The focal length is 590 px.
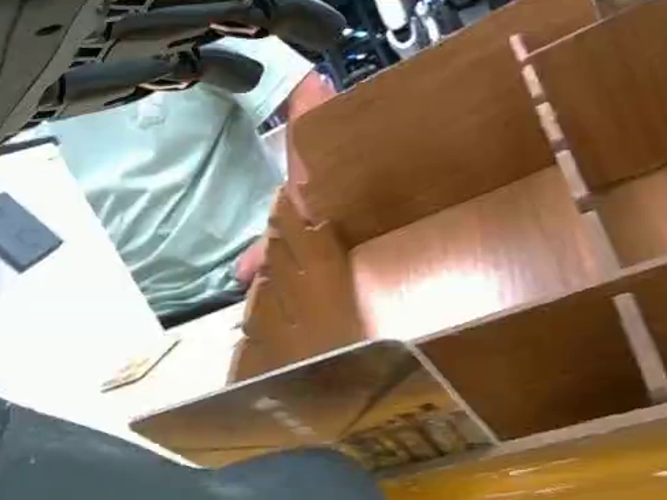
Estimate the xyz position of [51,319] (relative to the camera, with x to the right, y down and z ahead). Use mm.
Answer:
(-280, 69, 585)

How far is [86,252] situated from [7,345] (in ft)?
0.479

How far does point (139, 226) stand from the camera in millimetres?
948

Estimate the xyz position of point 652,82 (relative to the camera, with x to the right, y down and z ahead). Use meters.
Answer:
(0.108, -0.057, 0.199)

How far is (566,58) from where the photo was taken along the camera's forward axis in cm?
20.0

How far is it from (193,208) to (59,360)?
16.60 inches

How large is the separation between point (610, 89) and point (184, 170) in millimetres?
827

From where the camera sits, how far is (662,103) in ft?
0.662

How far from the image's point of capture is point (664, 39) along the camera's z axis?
192mm

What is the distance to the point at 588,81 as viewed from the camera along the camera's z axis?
0.664 feet

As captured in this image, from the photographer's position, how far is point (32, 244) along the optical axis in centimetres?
52.4

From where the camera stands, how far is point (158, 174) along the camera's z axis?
95.2 centimetres

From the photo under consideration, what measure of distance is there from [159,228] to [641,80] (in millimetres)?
846

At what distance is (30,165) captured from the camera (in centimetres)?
63.1

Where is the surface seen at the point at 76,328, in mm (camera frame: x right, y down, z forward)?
(-266, 81, 607)

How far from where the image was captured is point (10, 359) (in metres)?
0.537
